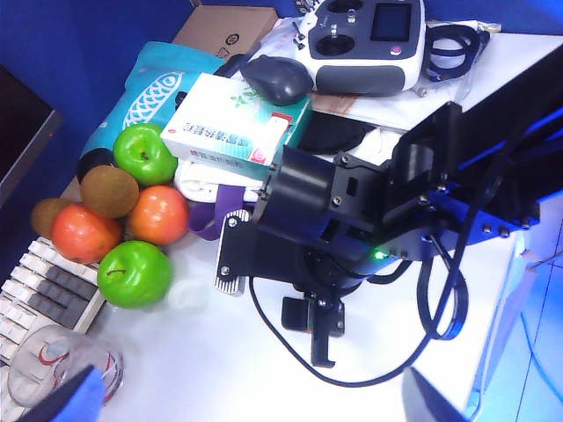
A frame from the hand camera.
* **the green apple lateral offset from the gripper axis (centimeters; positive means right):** -16.9
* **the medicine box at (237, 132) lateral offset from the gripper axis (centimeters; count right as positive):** -5.3
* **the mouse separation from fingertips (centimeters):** 39.0
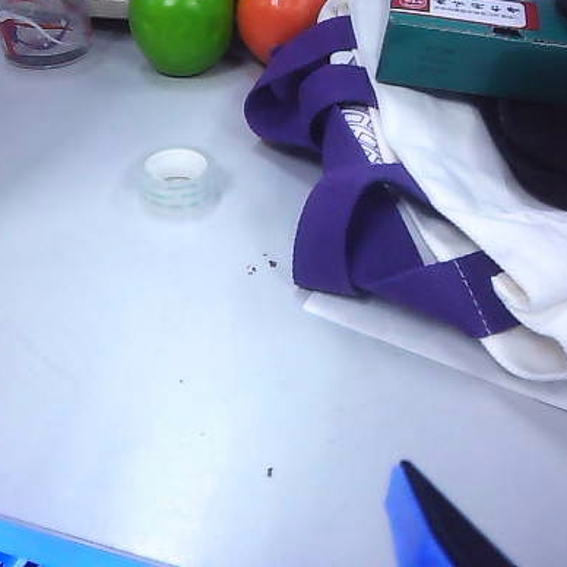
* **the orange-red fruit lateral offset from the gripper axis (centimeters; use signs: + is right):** +6.1
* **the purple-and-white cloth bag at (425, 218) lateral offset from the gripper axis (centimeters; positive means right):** +10.2
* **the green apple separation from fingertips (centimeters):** 41.5
